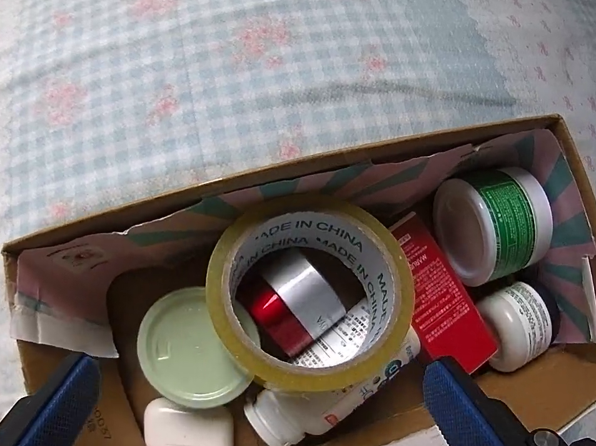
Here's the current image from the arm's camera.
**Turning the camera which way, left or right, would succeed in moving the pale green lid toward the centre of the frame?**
left

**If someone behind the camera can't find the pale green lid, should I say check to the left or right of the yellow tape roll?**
left

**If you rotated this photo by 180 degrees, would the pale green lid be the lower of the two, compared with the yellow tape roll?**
no

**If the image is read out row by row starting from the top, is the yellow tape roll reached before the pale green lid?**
yes

